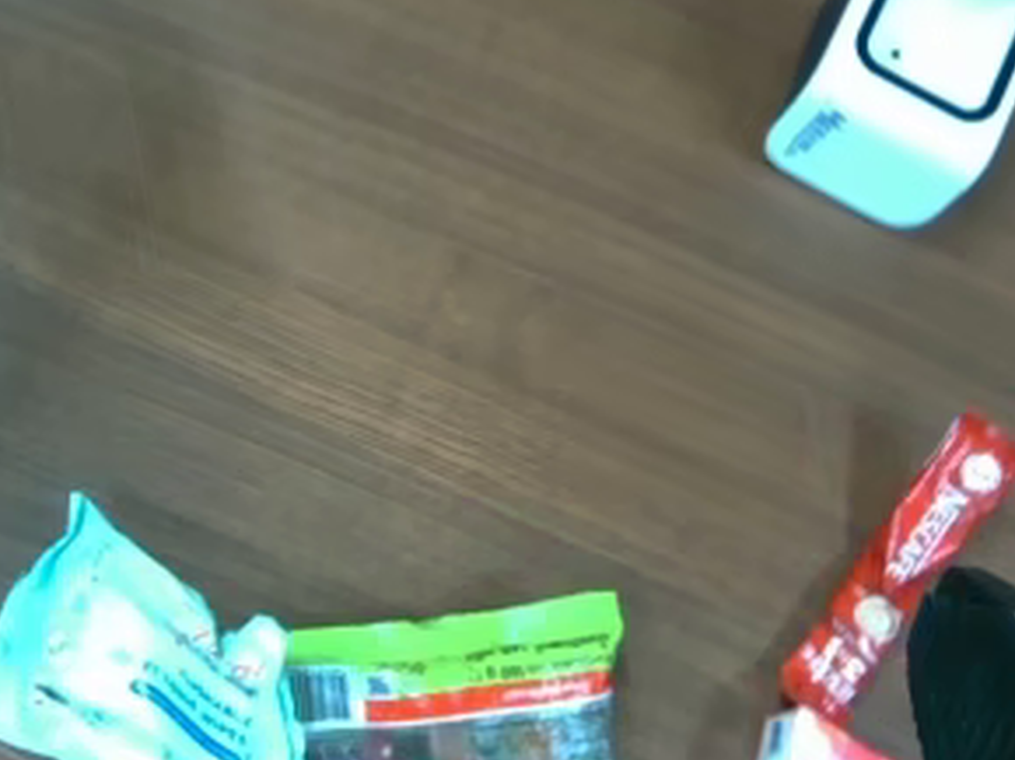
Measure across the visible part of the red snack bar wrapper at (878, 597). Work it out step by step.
Actual size ≈ 14.1 cm
Endpoints: (800, 703), (1001, 433)
Size in the image = sqrt((1001 - 800)^2 + (703 - 433)^2) = 337 px
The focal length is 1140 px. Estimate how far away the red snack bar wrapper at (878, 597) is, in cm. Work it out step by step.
Distance = focal length * actual size / size in the image = 1140 * 14.1 / 337 = 47.7 cm
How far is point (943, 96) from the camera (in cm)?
51.7
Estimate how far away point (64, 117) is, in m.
0.50
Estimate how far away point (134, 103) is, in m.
0.51
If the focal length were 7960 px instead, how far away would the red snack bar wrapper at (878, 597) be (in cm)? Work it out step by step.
Distance = focal length * actual size / size in the image = 7960 * 14.1 / 337 = 333.0 cm
